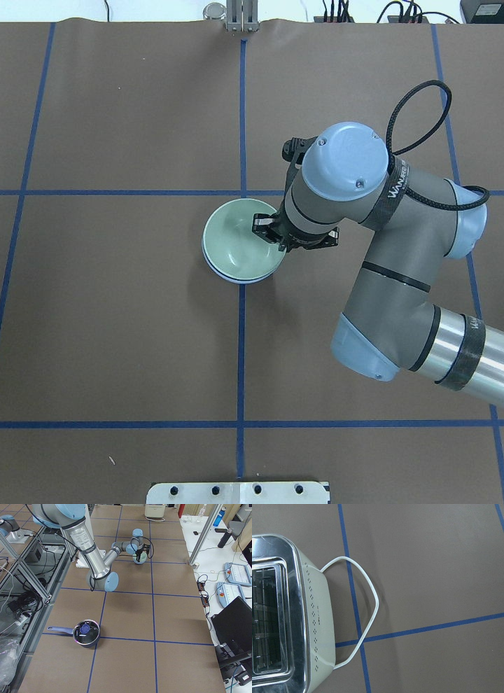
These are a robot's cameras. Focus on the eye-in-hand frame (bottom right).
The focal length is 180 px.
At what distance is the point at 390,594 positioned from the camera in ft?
1.425

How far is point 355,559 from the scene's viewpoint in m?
0.448

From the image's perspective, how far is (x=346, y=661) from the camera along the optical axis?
1.319 ft

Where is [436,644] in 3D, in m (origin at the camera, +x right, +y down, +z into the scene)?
(0.134, 0.102, 0.416)

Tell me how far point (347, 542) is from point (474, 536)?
1.038 ft

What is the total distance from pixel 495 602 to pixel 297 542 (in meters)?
0.502

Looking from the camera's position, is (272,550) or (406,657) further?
(406,657)

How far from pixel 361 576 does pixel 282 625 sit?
9.27 inches

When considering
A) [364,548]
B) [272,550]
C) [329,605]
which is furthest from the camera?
[364,548]

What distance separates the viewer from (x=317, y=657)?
0.900 ft

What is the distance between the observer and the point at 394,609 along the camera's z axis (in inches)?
16.87

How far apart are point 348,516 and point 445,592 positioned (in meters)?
0.309

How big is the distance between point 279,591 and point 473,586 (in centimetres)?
40.8

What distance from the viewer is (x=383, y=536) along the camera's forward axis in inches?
18.00

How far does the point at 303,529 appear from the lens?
461 millimetres

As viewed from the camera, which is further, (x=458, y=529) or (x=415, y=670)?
(x=458, y=529)

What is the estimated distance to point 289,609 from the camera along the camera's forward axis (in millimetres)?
247

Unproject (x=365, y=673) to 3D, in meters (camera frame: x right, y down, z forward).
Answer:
(-0.029, 0.165, 0.407)

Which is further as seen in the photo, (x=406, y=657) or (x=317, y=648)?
(x=406, y=657)

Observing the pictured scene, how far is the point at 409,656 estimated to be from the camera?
0.412 metres

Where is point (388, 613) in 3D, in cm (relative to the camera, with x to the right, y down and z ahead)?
(2.5, 3.4, 42.7)

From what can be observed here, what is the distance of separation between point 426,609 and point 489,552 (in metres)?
0.215

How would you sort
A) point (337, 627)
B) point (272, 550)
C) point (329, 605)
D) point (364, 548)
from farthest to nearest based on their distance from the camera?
1. point (364, 548)
2. point (337, 627)
3. point (329, 605)
4. point (272, 550)
